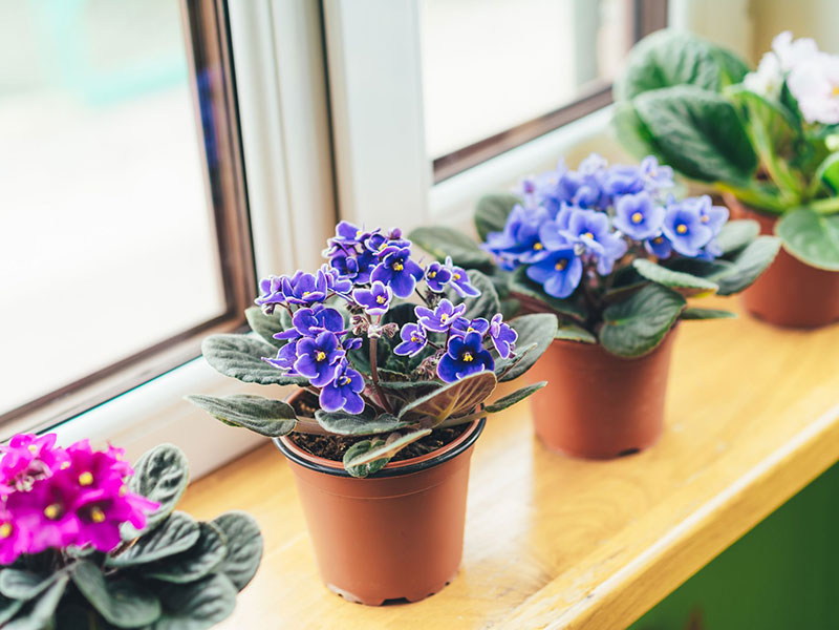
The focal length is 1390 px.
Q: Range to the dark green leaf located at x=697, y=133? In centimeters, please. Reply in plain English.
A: From where the picture was taken, the dark green leaf located at x=697, y=133 is about 102.2 cm away.
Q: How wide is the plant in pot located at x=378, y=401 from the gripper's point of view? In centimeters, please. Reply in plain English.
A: Measured across, the plant in pot located at x=378, y=401 comes to 20.0 cm.
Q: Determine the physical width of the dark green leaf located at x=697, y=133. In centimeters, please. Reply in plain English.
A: From the image, the width of the dark green leaf located at x=697, y=133 is estimated at 6.2 cm.
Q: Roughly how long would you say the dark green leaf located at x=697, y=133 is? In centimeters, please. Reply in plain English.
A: The longest visible dimension of the dark green leaf located at x=697, y=133 is 9.9 cm.
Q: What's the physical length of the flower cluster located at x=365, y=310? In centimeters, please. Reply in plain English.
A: The estimated length of the flower cluster located at x=365, y=310 is 13.6 cm.
